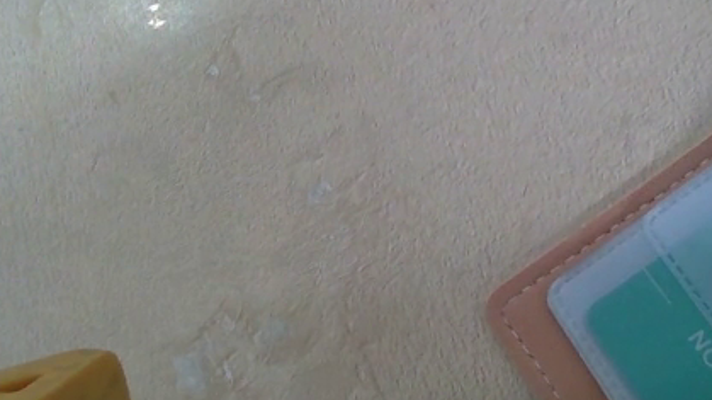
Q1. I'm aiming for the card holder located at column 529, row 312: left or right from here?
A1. The side of the gripper that the card holder located at column 529, row 312 is on is the right.

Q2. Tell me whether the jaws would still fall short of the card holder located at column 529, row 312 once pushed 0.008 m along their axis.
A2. yes

